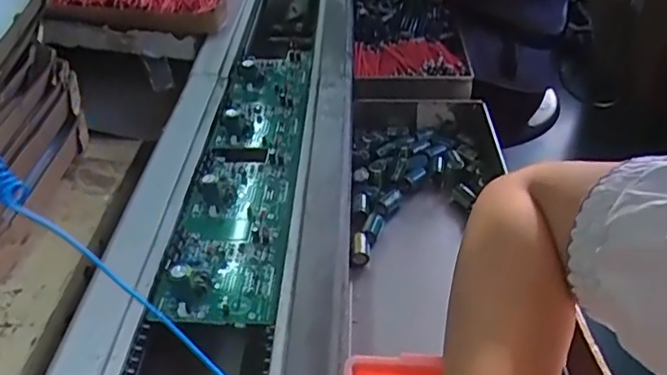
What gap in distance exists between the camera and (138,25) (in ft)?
2.571

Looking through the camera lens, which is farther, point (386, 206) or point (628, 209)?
point (386, 206)

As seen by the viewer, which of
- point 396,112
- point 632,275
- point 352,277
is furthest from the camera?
point 396,112

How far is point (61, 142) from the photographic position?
589 mm

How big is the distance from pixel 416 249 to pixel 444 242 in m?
0.036

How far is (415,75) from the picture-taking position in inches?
27.52

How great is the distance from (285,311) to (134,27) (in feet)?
1.757

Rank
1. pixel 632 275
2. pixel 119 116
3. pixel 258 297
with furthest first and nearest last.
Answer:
pixel 119 116
pixel 258 297
pixel 632 275

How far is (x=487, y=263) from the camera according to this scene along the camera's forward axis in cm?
34.1

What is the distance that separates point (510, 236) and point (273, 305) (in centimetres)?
19.0

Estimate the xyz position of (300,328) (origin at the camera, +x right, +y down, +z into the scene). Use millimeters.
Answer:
(-24, 100, 409)

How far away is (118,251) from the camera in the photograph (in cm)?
47.7

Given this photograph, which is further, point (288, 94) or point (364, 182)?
point (288, 94)

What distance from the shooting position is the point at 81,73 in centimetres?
81.9

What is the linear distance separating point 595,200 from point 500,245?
6.0 cm

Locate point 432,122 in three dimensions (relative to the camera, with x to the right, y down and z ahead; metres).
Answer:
(0.119, -0.078, 0.687)

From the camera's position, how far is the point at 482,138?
643 millimetres

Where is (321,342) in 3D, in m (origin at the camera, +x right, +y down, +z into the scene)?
(-0.008, 0.107, 0.396)

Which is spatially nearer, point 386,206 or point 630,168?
point 630,168

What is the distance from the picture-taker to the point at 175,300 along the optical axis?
0.435 metres

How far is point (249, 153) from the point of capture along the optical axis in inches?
22.94

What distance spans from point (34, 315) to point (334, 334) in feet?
0.781

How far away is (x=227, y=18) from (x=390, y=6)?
0.232m
